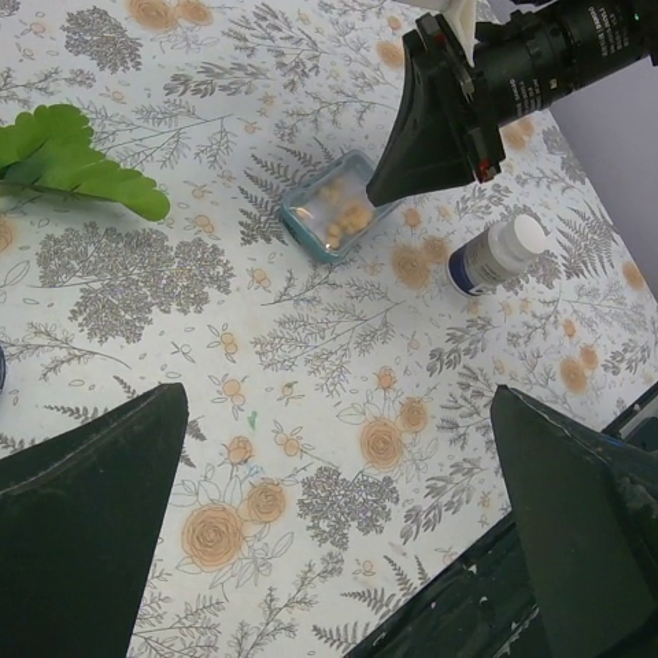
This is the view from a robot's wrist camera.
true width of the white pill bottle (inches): 1.9
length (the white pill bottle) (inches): 3.7
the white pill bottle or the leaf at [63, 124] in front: leaf
